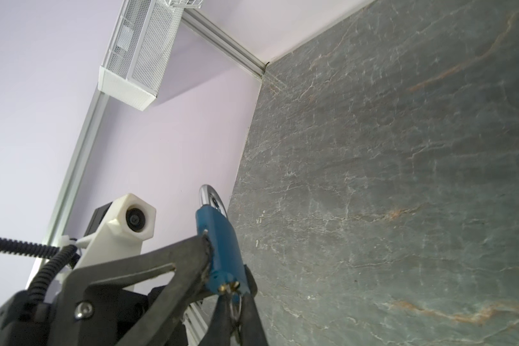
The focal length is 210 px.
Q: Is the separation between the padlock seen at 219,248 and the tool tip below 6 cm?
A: yes
